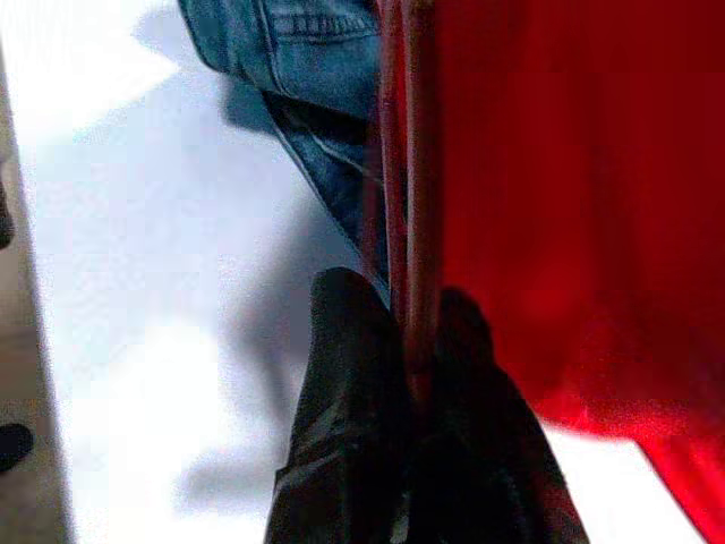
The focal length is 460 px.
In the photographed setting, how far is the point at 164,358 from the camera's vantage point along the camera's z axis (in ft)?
0.552

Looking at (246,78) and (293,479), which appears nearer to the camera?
(293,479)

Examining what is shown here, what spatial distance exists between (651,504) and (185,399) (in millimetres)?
196

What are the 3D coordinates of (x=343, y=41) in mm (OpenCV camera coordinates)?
(-9, -104, 211)

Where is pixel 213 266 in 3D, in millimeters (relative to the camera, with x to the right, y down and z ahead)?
(-63, 0, 194)

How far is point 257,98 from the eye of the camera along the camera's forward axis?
0.257 metres

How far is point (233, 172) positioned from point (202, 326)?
8.3cm

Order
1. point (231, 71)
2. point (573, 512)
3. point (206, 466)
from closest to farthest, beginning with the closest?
point (573, 512) < point (206, 466) < point (231, 71)

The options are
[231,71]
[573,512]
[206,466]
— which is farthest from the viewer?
[231,71]

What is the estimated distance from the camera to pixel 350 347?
0.217 ft

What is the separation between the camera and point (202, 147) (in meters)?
0.227

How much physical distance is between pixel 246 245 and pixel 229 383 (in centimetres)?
6.3

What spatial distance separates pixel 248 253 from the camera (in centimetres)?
20.2

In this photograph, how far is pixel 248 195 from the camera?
0.719 ft

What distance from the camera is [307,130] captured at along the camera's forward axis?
9.72 inches

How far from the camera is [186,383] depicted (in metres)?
0.165

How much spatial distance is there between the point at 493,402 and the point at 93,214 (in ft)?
0.617

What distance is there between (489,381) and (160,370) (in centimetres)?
13.7

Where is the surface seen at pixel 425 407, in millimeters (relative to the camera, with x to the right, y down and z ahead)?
(9, 20, 67)

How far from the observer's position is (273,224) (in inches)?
8.43

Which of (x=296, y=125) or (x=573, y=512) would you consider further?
(x=296, y=125)

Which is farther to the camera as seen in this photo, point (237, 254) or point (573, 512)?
point (237, 254)
